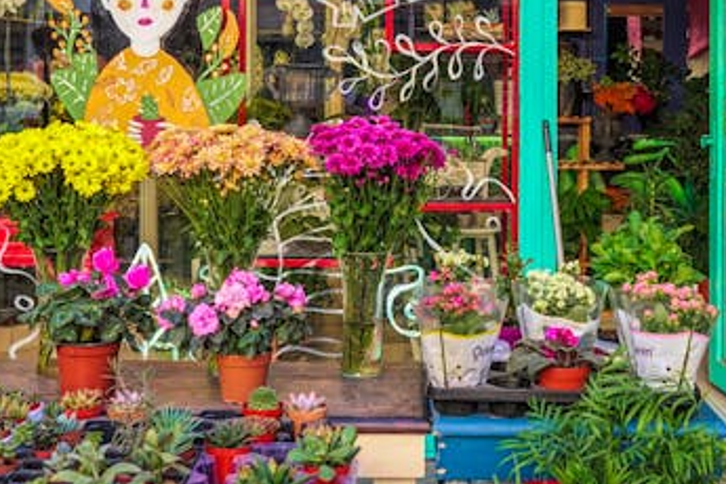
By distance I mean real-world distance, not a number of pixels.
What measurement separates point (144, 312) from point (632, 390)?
1.26 meters

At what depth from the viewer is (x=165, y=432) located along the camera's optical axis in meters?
2.89

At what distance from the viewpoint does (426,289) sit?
11.8ft

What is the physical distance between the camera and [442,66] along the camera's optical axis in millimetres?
5328

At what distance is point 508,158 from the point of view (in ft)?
17.5

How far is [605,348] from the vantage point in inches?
151

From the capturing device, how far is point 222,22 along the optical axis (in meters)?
5.34

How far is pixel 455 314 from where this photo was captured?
3.44 m

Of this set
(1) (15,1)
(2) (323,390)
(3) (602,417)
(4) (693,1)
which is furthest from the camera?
(4) (693,1)

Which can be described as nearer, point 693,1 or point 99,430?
point 99,430

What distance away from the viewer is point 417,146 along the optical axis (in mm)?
3568

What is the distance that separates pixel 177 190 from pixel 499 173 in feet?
6.42

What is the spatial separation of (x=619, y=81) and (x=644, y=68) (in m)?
0.22

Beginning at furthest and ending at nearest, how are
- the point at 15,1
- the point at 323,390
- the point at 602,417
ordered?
the point at 15,1
the point at 323,390
the point at 602,417

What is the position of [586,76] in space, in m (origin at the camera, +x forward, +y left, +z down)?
(9.42, -1.59, -1.18)

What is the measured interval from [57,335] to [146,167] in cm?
55

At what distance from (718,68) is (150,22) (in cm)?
273

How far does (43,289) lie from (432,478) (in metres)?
2.27

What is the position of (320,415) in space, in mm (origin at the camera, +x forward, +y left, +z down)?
(3160, 97, 403)

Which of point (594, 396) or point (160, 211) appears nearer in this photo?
point (594, 396)

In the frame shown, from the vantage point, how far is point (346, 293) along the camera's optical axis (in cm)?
369

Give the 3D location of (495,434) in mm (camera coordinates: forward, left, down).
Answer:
(3312, -326, 470)

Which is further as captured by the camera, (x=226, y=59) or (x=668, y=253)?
(x=226, y=59)
